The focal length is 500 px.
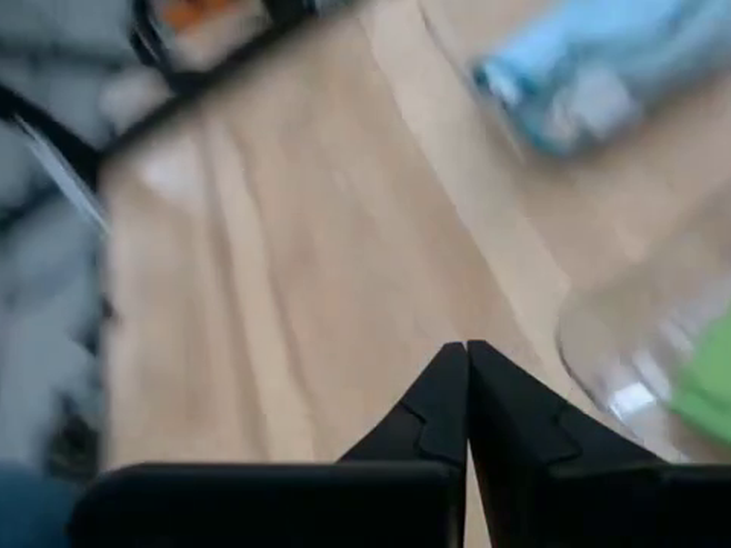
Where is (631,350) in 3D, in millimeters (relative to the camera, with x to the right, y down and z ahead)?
(181, 52, 318)

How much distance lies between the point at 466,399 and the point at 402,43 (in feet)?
1.879

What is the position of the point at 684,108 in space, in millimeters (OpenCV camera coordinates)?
(257, -133, 372)

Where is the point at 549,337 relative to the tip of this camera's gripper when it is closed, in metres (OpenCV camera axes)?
(0.113, 0.027, 0.242)

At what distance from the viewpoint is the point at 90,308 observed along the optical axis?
0.631 m

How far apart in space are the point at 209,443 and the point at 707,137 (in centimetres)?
48.9

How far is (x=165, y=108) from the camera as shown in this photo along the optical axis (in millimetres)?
724

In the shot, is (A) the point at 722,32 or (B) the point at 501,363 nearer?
(B) the point at 501,363

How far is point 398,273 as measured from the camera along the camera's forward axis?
0.438m

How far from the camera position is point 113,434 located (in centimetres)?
52.0

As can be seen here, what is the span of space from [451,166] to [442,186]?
0.022m

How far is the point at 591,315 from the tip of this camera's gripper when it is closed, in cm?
27.4

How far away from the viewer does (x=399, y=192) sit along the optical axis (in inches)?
18.76

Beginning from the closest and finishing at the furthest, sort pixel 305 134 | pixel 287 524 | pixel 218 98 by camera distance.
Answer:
pixel 287 524
pixel 305 134
pixel 218 98

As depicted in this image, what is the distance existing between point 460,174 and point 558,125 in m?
0.107

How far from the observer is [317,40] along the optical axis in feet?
2.148

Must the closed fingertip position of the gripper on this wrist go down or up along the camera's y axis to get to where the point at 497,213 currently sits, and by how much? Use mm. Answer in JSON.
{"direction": "up", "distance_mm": 71}

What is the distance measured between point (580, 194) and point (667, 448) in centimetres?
20.0

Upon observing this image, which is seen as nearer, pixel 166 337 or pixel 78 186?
pixel 166 337

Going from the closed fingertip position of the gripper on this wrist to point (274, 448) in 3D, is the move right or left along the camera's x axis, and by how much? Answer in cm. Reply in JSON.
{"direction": "left", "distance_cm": 9.6}

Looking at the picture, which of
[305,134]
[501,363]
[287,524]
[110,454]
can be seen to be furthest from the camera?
[305,134]

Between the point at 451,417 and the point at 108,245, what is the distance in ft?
2.293

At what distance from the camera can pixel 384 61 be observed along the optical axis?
57.2cm

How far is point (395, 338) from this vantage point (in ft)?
1.351

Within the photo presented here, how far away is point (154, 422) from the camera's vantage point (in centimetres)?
50.1

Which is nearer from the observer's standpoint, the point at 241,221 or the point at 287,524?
the point at 287,524

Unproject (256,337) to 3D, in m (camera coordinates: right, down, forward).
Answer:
(-0.102, 0.061, 0.485)
